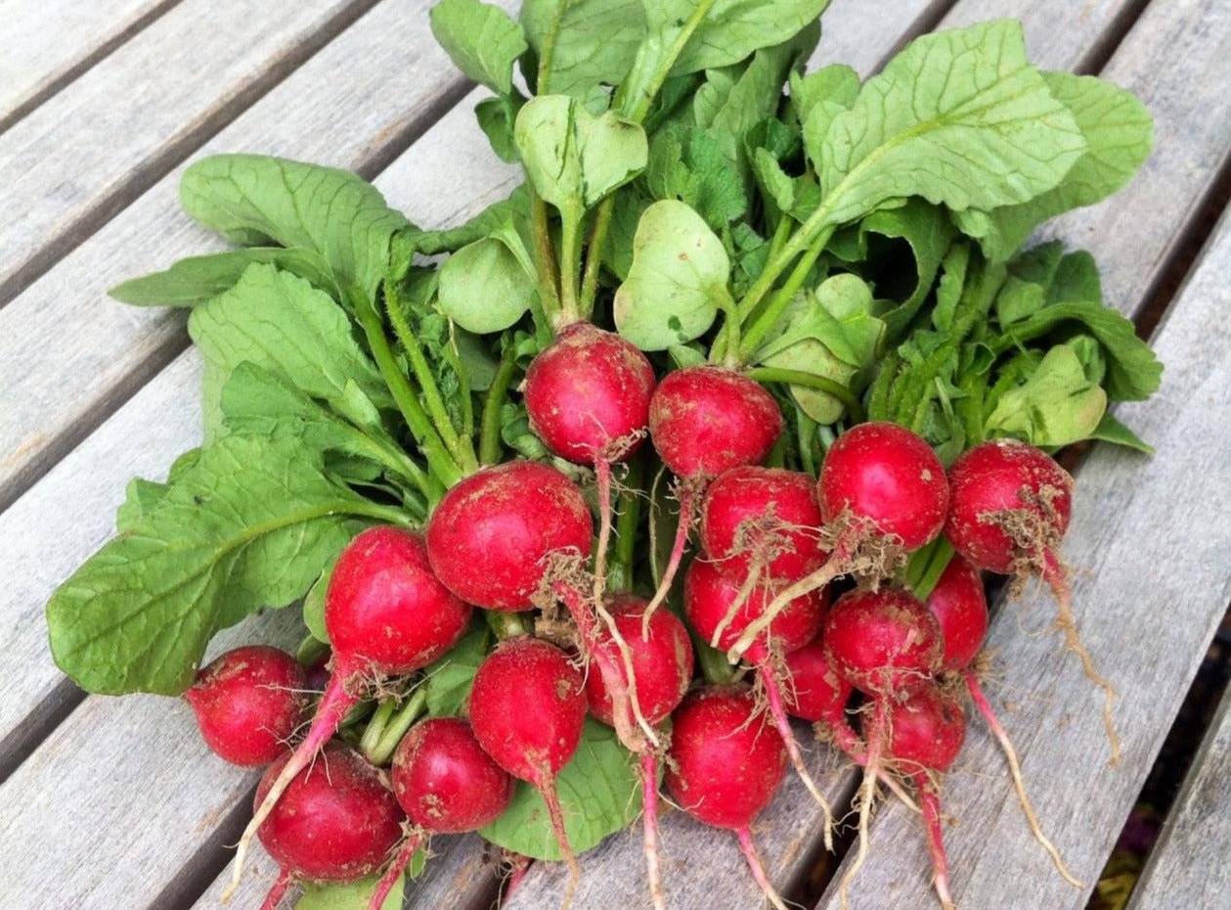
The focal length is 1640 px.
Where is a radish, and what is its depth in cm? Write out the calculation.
Location: (372, 638)
Opposite edges: (229, 891), (423, 544)
Span in pixels = sqrt((423 - 229)^2 + (891 - 544)^2) = 398 px
Real span: about 8.0 cm
Distance = focal length * real span / span in pixels = 1640 * 8.0 / 398 = 33.0 cm
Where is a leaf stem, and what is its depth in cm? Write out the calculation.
Location: (405, 394)
Opposite edges: (353, 291), (452, 485)
Span in pixels = sqrt((452 - 353)^2 + (485 - 291)^2) = 218 px
Real span: about 4.7 cm
Distance = focal length * real span / span in pixels = 1640 * 4.7 / 218 = 35.4 cm
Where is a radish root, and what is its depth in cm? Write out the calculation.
Location: (1017, 778)
Opposite edges: (968, 670), (1074, 887)
Span in pixels = sqrt((1074 - 968)^2 + (887 - 670)^2) = 242 px
Real span: about 5.0 cm
Distance = focal length * real span / span in pixels = 1640 * 5.0 / 242 = 33.9 cm
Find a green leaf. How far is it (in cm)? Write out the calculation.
Location: (202, 565)
Opposite edges: (62, 667), (326, 476)
Span in pixels = sqrt((326 - 62)^2 + (667 - 476)^2) = 326 px
Real span: about 6.6 cm
Distance = focal length * real span / span in pixels = 1640 * 6.6 / 326 = 33.2 cm
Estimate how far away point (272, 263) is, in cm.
36.6
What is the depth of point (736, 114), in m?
0.38
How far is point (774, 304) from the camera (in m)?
0.36
